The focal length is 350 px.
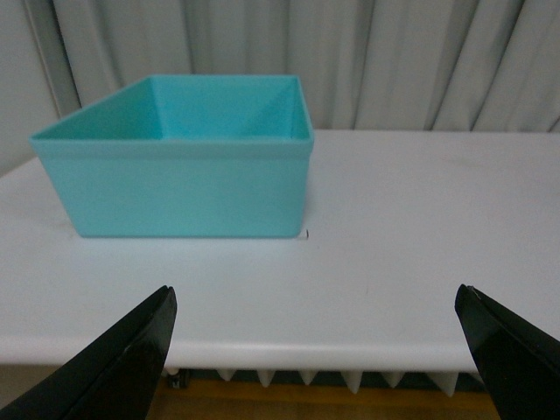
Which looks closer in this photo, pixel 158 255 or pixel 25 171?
pixel 158 255

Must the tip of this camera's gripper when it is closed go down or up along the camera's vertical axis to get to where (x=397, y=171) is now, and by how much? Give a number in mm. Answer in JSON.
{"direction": "up", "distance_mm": 89}

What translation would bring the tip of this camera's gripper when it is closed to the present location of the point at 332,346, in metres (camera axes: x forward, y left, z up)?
(0.157, -0.031, -0.076)

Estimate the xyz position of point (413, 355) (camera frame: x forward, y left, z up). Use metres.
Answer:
(0.256, -0.099, -0.104)

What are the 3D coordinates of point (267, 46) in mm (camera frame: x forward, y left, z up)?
(578, 21, 280)

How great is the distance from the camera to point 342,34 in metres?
0.554

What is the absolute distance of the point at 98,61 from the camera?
583 millimetres

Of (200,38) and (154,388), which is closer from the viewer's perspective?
(154,388)

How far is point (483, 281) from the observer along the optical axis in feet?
1.067

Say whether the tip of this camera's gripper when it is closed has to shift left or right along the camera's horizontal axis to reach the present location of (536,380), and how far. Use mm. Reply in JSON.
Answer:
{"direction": "right", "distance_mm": 45}

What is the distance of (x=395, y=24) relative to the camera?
542 millimetres

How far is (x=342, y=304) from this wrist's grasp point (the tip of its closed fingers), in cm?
20.5

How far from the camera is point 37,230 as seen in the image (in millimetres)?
384

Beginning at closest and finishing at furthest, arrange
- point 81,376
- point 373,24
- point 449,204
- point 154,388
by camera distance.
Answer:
point 81,376
point 154,388
point 449,204
point 373,24

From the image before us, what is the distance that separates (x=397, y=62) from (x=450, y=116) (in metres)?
0.142

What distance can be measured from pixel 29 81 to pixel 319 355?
579 mm

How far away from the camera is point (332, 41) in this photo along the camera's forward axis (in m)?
0.564

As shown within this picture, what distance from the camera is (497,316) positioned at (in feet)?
0.274

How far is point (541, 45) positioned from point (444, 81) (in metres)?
0.145

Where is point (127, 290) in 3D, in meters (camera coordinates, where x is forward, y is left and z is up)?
(0.308, 0.135, -0.066)

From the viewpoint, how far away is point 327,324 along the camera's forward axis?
0.276 m

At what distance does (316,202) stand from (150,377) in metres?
0.371

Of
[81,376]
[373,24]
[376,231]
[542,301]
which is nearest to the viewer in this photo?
[81,376]

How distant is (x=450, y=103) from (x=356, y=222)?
357mm

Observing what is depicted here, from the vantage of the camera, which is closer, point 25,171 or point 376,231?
point 376,231

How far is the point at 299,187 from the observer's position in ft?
1.078

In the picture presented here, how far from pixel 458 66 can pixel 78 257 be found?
2.036 feet
